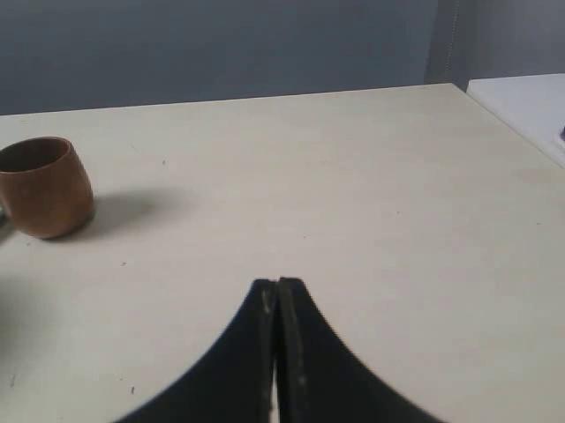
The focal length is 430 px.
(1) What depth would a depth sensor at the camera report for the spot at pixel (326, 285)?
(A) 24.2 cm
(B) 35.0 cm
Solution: B
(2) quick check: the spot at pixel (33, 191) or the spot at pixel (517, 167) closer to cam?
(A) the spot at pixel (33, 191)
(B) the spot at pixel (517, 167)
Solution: A
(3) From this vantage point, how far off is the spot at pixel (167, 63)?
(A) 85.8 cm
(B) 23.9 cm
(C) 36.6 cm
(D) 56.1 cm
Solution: A
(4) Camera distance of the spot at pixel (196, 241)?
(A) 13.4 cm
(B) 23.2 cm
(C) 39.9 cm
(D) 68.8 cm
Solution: C
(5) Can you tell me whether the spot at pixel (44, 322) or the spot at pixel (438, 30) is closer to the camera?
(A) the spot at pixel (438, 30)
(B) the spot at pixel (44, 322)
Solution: B
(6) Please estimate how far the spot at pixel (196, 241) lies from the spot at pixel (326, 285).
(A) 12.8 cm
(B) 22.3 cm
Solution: A
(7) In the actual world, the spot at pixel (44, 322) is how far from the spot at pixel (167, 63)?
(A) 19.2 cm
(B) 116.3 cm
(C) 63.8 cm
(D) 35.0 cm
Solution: C
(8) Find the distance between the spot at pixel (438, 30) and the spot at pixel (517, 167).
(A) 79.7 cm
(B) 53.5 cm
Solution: B
